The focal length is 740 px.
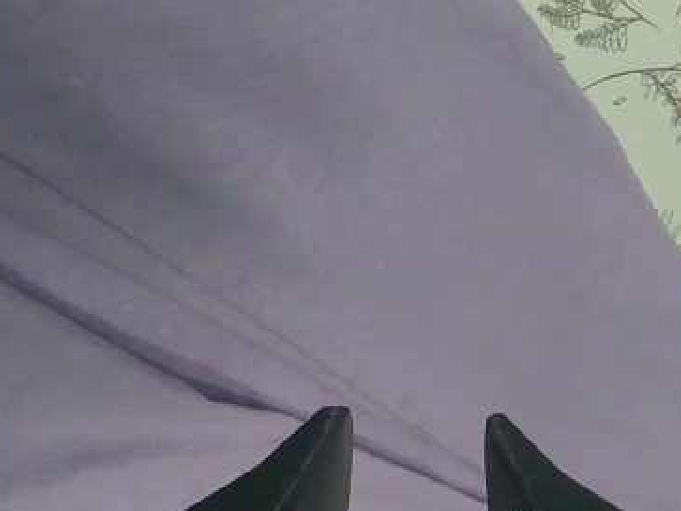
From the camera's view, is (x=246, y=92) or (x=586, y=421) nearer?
(x=246, y=92)

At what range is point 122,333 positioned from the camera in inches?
7.72

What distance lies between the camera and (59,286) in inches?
7.29

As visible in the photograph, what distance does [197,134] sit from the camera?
182mm

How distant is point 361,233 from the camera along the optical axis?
8.27 inches

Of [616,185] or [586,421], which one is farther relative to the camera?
[586,421]

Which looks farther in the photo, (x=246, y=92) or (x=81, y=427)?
(x=81, y=427)

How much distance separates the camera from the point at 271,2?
0.175 meters

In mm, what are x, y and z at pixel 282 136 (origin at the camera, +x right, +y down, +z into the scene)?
(-14, -29, 189)

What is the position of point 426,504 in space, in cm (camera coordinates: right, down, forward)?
(3.3, 9.5, 27.1)

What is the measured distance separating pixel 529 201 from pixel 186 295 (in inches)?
4.21

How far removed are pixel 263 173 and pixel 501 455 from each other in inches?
4.14

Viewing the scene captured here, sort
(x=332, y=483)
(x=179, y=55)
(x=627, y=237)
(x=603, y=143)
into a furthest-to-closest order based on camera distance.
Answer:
(x=627, y=237) → (x=603, y=143) → (x=179, y=55) → (x=332, y=483)

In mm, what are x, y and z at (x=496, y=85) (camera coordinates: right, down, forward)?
(43, -47, 206)

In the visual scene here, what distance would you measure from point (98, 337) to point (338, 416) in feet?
0.275

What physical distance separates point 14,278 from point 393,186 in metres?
0.098

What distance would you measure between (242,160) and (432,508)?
0.159 m

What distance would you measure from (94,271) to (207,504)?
4.17 inches

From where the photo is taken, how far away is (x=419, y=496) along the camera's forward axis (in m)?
0.268

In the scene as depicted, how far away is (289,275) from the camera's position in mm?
207

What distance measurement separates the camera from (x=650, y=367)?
288mm

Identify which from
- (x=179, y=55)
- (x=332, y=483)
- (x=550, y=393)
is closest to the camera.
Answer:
(x=332, y=483)

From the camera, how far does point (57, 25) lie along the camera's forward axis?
0.162m
